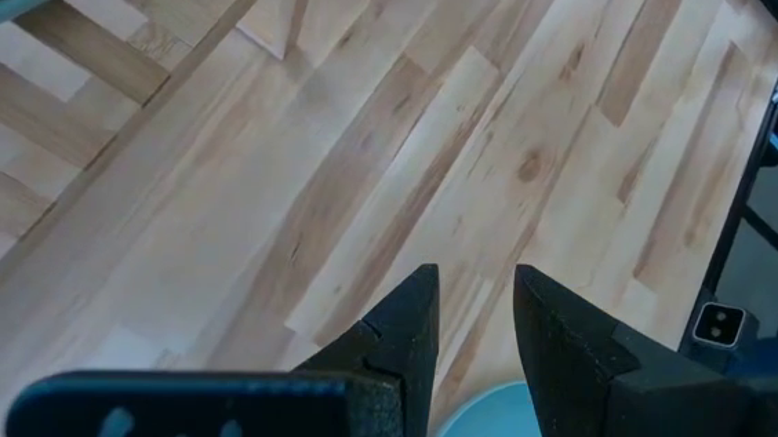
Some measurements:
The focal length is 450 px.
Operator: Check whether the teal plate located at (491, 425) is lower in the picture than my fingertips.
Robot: Yes.
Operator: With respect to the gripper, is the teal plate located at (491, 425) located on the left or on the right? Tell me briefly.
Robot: Hmm, right.
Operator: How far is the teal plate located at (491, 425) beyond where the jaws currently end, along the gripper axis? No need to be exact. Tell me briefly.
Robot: Something like 8 inches.
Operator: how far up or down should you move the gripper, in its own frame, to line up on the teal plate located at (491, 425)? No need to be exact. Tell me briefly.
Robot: 10 inches down in the tool frame.
